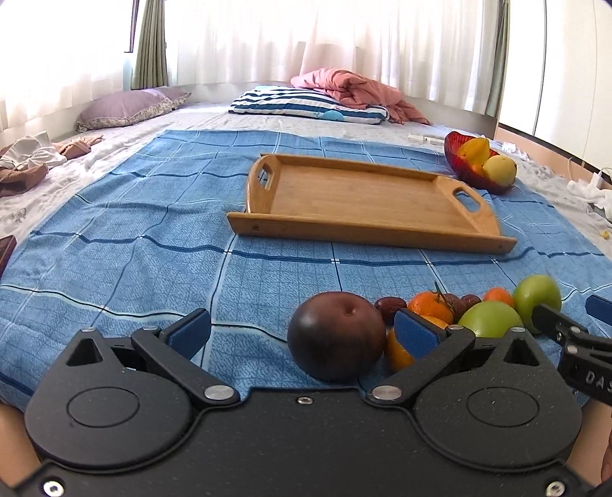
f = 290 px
> Compute the depth of the spot at pixel (120, 308) in camera coordinates. Tell me briefly.
Roughly 8.1 in from the viewpoint.
> How far off is the spot at pixel (245, 269) from whoever took this picture? Tell me briefly.
About 10.5 in.
> Which sits further from the lens, the spot at pixel (466, 355) or the spot at pixel (529, 270)? Tell me briefly.
The spot at pixel (529, 270), I'd say.
> Tell me how far it is between the spot at pixel (120, 308) and the spot at pixel (305, 296). Tell me briefly.
6.5 in or so.
> Of the spot at pixel (302, 337) and the spot at pixel (305, 296), which one is farther from the camera? Answer in a sentence.
The spot at pixel (305, 296) is the more distant one.
> Give me the depth of the spot at pixel (541, 297). Tell me briefly.
Depth: 7.5 in.
> Estimate the true distance between the spot at pixel (466, 355) and the spot at pixel (529, 270). Tell me briefly.
Roughly 13.0 in.
